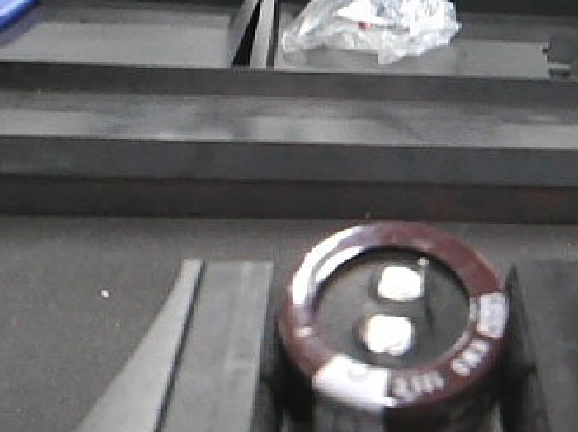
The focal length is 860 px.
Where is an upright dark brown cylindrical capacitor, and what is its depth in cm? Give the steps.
Pixel: (393, 335)
Edges: (290, 378), (495, 378)
Size in the image = 495 - 290 = 205 px
Physical size ≈ 2.3 cm
Distance = focal length × physical size / size in the image = 860 × 2.3 / 205 = 9.6 cm
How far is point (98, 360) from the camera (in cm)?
59.1
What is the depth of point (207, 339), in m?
0.095
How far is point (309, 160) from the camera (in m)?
0.758
